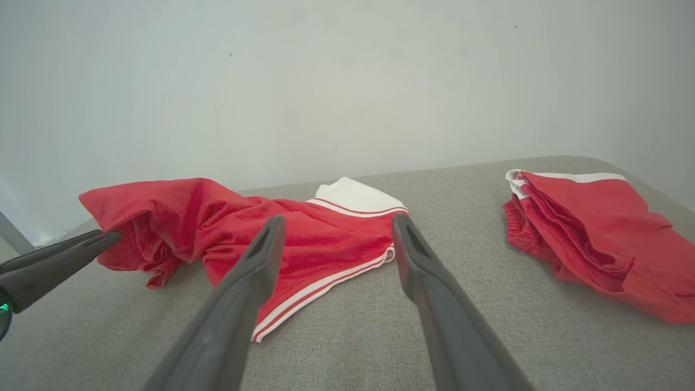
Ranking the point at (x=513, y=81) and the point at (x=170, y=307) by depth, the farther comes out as the point at (x=513, y=81).
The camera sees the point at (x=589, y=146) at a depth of 22.6 in.
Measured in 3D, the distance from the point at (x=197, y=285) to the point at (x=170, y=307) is 1.3 in.
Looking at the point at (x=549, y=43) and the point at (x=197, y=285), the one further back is the point at (x=549, y=43).
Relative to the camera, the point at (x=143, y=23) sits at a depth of 21.3 in.
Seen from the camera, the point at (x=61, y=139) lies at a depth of 28.0 in.
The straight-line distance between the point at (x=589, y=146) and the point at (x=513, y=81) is 9.5 in.
